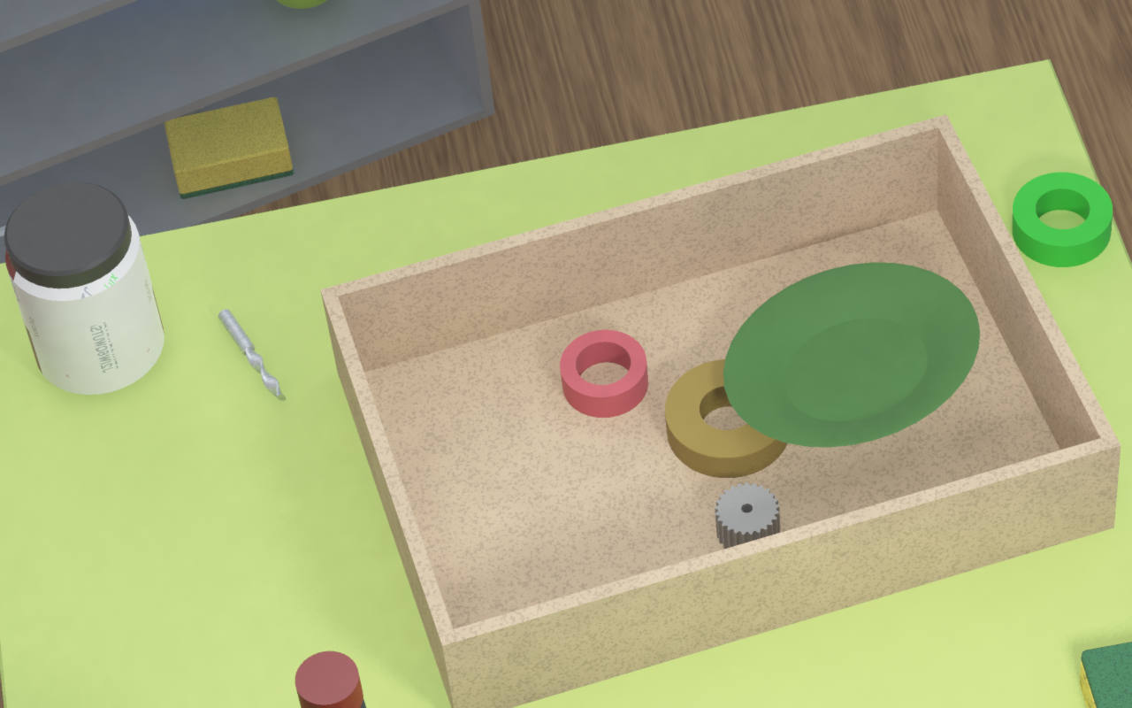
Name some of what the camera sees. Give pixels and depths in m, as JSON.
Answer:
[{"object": "jar", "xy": [83, 288], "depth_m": 1.914}]

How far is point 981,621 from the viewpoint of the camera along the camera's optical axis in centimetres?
183.8

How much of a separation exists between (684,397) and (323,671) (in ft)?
1.361

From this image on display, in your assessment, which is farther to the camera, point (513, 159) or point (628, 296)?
point (513, 159)

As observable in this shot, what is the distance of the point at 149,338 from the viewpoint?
197.5 centimetres

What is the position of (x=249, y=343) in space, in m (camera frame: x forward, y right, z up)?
(1.993, -0.187, 0.006)

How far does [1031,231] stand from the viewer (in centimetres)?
198.6

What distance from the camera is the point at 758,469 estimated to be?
190.9 cm

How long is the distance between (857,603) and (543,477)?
197 millimetres

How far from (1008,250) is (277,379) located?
1.415ft

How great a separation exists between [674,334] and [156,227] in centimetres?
115.0

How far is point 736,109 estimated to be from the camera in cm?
309.1

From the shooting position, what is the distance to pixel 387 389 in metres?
1.969

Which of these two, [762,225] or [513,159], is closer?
[762,225]

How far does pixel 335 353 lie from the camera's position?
195.2 centimetres

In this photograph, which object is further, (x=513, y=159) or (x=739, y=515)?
(x=513, y=159)

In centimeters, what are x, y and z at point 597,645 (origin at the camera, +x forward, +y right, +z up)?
(180.6, 1.7, -15.6)

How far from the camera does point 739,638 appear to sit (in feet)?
6.043
